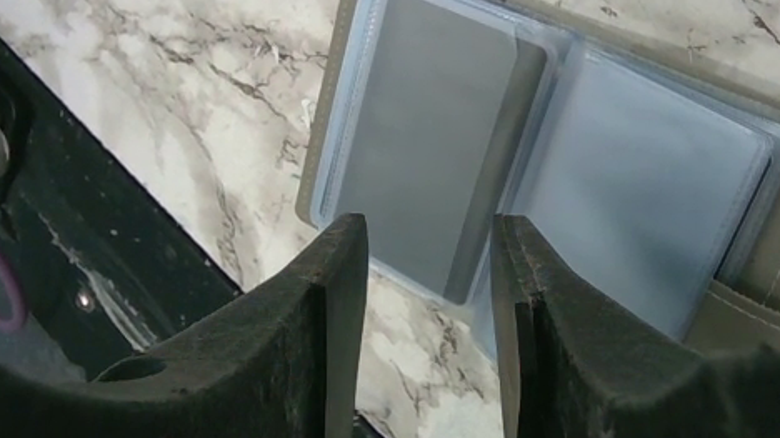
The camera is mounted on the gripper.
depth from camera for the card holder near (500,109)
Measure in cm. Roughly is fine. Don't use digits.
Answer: twenty centimetres
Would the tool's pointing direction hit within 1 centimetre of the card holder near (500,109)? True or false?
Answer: false
